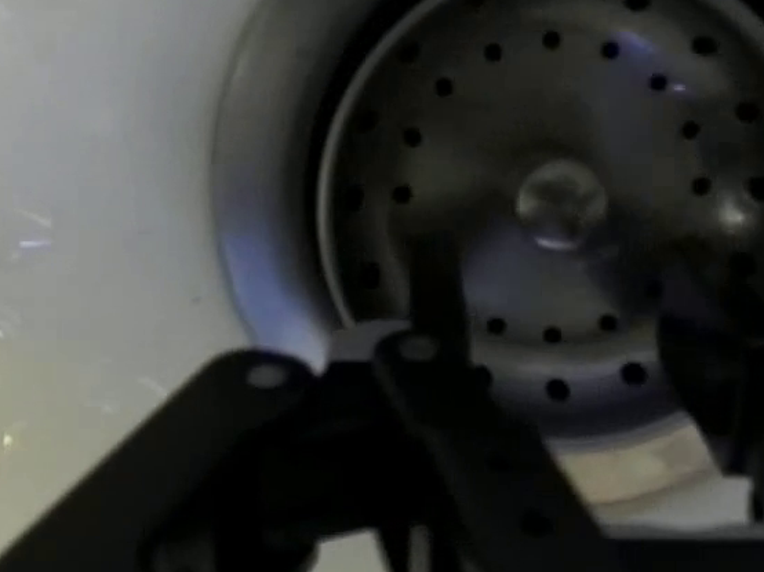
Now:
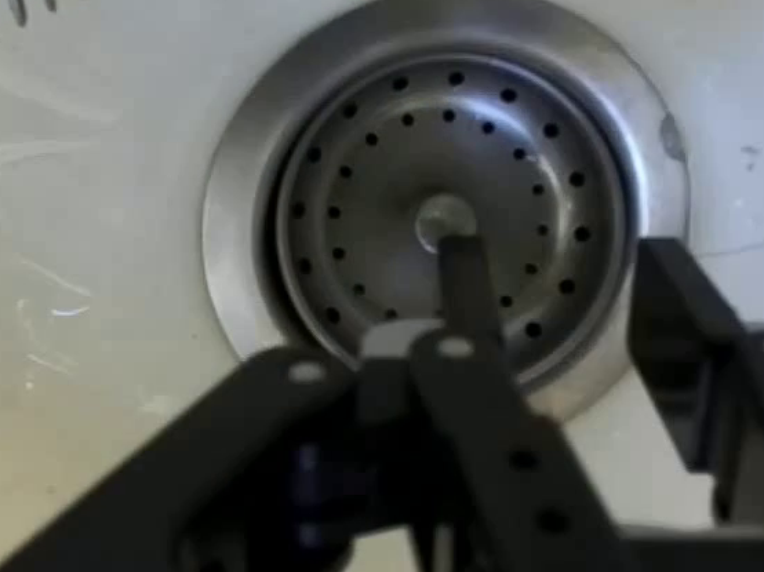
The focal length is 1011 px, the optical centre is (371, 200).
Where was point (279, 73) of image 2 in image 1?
out of view
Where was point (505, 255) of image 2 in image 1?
[654, 226]
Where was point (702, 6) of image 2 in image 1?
out of view
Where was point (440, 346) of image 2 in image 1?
on the gripper
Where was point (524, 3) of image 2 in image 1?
out of view
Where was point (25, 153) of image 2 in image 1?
out of view
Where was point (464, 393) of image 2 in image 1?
on the gripper
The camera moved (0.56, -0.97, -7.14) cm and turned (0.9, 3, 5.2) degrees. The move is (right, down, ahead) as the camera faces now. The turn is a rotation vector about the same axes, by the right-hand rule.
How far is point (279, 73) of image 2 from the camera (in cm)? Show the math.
In image 1: out of view, so can't triangulate
Depth ≈ 21.5 cm
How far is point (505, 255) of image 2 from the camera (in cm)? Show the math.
In image 1: (654, 226)
Lens distortion: small
Corrected for the turn = (654, 226) rotated by (-0.9, -3, -5.2) degrees = (600, 218)
Parallax in x = 600 − 505 = 95 px
Pixels from centre = 600 − 371 = 229 px
Depth = (focal length × move right − pixels from centre × move ahead) / parallax = (1011 × 0.56 − 229 × (-7.14)) / 95 = (566.16 − (-1635.06)) / 95 = 2201.22 / 95 = 23.2 cm
